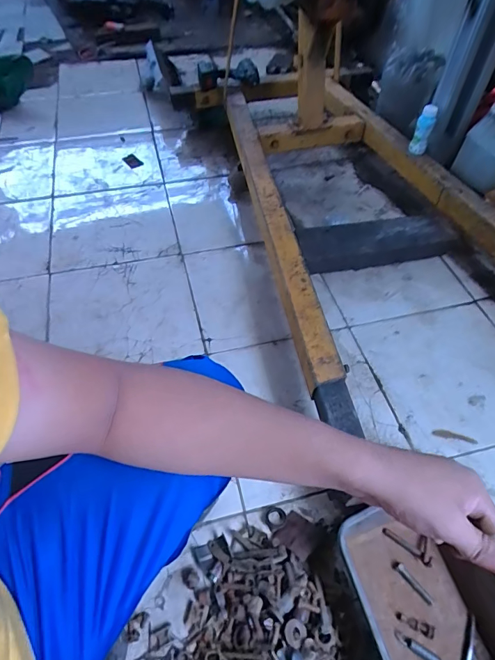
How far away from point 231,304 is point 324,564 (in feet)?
2.30

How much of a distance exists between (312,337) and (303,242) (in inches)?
18.16

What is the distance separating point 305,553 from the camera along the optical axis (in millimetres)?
753

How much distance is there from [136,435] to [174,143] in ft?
5.32

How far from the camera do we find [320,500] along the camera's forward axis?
0.85m

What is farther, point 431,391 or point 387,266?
point 387,266

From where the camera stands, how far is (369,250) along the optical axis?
1231mm

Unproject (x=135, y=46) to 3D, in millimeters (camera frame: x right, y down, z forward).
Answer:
(-539, -1362, 1961)

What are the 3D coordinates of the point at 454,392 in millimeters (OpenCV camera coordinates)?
(510, 153, 1005)

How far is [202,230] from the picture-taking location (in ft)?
4.43

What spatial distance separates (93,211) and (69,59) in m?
0.96

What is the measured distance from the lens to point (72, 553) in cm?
42.5

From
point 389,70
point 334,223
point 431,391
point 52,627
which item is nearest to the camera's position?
point 52,627

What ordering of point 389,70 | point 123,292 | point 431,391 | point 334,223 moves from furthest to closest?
point 389,70, point 334,223, point 123,292, point 431,391

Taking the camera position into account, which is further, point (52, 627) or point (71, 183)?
point (71, 183)

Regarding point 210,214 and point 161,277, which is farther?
point 210,214

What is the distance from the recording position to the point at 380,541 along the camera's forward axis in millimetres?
802

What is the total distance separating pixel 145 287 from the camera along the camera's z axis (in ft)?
3.90

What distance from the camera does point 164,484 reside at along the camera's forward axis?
1.392ft

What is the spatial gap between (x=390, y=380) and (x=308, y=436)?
74.6 centimetres

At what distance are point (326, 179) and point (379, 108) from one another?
410 millimetres

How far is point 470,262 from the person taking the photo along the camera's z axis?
1293 mm

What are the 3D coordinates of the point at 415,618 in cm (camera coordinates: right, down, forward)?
(29.8, 51.1, 72.2)
